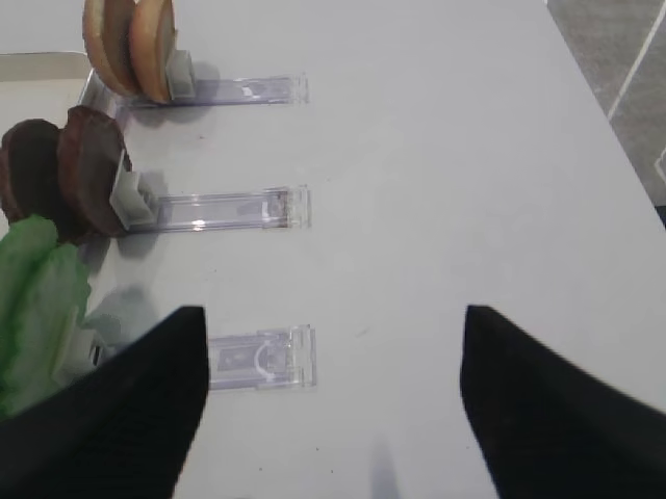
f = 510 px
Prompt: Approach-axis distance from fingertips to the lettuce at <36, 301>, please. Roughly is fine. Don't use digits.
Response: Nine centimetres

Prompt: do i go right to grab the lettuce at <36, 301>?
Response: No

